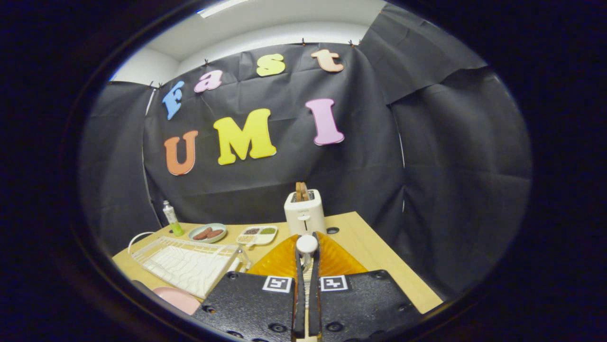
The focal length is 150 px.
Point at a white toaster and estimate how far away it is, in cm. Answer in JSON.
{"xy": [304, 213], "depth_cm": 44.0}
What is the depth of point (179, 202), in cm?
70.1
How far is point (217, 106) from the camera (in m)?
0.695
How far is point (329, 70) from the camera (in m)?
0.714
